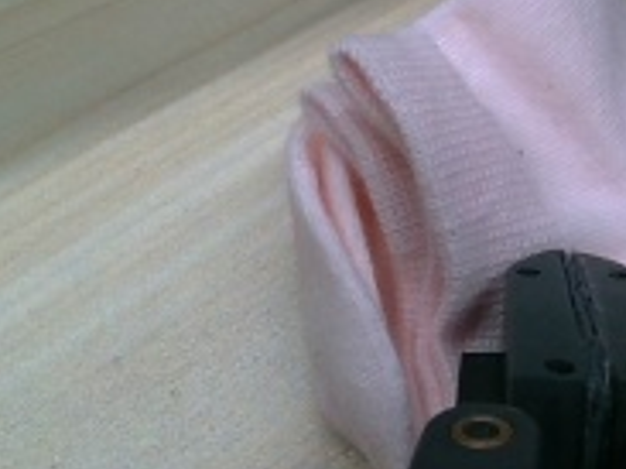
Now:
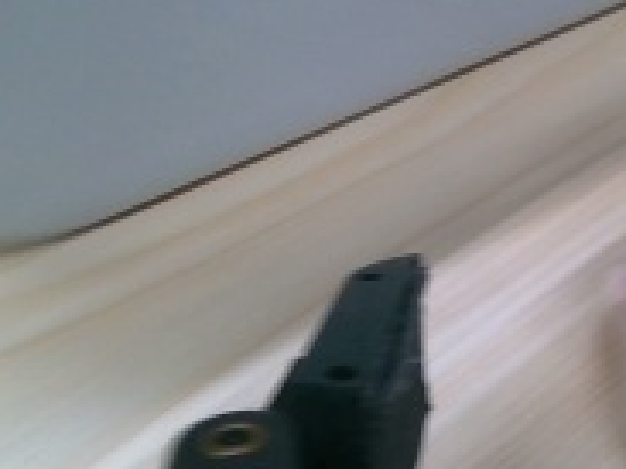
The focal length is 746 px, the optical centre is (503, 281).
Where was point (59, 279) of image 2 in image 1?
out of view
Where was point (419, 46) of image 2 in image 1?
out of view
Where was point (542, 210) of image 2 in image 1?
[328, 34]
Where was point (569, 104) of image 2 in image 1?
out of view
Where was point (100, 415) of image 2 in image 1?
out of view
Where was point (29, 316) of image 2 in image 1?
out of view
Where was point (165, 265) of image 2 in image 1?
out of view
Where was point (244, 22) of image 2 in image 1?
out of view
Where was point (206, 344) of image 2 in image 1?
out of view
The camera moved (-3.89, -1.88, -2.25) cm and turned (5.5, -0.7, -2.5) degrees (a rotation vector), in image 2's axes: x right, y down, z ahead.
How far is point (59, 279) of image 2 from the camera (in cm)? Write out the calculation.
Match in image 1: out of view, so can't triangulate
Depth ≈ 14.2 cm
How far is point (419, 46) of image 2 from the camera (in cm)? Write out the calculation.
Match in image 1: out of view, so can't triangulate
Depth ≈ 16.7 cm
